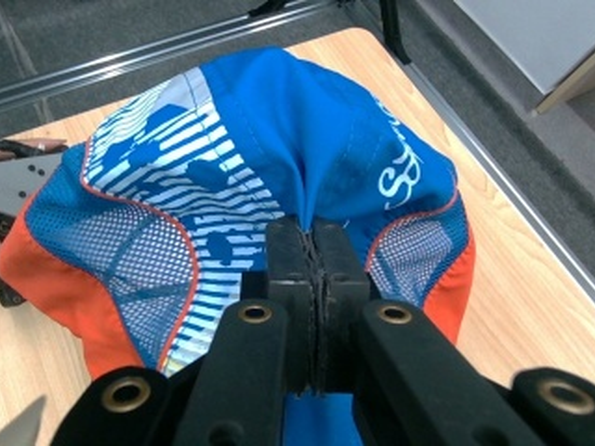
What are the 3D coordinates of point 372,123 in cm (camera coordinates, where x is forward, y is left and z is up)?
(11.6, -2.1, 2.8)

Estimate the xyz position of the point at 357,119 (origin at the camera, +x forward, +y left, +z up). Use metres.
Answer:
(0.114, -0.017, 0.029)

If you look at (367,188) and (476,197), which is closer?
(367,188)

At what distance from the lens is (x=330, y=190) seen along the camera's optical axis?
0.386 ft

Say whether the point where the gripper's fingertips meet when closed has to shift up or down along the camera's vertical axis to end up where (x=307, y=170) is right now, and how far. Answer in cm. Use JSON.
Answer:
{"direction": "up", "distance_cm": 2.1}

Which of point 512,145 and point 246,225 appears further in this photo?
point 512,145

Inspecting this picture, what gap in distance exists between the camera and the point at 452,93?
1427 millimetres

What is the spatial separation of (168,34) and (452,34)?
1.023m

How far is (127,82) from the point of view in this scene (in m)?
1.243

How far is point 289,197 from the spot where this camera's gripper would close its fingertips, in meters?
0.014

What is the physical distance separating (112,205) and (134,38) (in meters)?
1.404

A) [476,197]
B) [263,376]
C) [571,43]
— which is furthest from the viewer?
[571,43]

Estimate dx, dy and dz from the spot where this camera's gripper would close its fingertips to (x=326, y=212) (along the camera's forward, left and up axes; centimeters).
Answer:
(1.0, -0.8, 0.9)

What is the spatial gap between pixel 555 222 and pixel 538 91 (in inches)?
17.71

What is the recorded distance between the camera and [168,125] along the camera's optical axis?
0.384ft

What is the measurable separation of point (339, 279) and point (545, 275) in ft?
1.512

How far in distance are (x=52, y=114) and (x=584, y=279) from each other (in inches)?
63.27

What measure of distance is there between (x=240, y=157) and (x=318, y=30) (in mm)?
1521

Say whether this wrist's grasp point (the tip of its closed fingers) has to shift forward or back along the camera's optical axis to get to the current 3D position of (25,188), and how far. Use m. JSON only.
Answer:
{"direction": "forward", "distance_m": 0.154}

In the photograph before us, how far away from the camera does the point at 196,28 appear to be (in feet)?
4.432

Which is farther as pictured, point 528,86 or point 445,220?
point 528,86

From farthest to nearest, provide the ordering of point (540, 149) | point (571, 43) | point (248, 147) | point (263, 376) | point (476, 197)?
point (540, 149), point (571, 43), point (476, 197), point (248, 147), point (263, 376)

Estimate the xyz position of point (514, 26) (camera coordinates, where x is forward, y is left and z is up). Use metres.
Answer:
(1.356, -0.698, 0.636)

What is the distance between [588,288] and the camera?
1.184 meters

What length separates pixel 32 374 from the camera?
32.6cm

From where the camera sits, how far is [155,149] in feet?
0.365

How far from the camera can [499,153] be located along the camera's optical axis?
4.421ft
